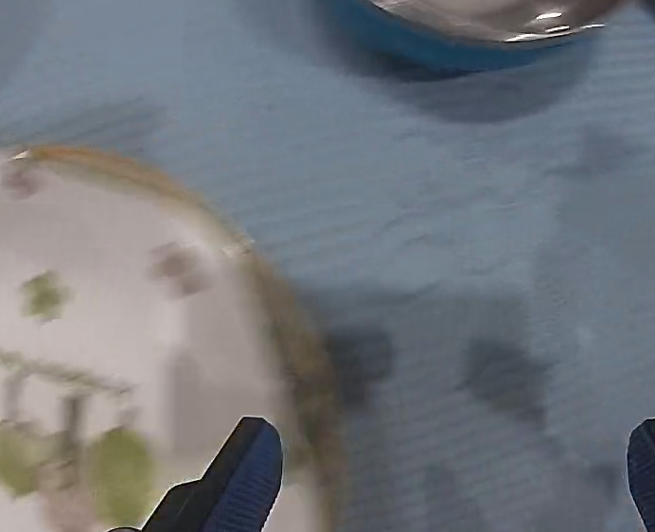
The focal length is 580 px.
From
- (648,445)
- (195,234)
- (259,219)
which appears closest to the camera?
(648,445)

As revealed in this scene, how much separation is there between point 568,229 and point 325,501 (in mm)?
141

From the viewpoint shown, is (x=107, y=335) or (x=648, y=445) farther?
(x=107, y=335)

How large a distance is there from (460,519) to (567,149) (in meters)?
0.16

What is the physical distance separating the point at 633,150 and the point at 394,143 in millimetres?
104

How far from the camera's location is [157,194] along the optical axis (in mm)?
168

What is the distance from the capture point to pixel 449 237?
0.21 m

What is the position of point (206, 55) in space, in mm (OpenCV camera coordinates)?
(-50, -81, 213)

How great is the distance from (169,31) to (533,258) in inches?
6.73

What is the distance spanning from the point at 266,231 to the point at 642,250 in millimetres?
154

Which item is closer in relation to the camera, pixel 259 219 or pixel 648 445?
pixel 648 445

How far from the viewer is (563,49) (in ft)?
0.72

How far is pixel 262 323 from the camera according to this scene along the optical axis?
0.17 metres

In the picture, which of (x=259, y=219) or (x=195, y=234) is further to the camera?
(x=259, y=219)

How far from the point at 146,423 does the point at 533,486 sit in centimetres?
15.1

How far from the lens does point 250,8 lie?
8.44 inches

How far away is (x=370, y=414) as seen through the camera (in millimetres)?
209

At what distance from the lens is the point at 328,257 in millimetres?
212

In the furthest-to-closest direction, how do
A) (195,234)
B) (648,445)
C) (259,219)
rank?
(259,219), (195,234), (648,445)

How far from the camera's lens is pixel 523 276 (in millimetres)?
216

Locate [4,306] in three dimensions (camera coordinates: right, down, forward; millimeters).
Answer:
(-116, 13, 183)

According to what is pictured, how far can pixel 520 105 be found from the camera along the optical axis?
0.22 meters

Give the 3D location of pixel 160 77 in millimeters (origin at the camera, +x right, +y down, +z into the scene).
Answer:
(-67, -72, 212)
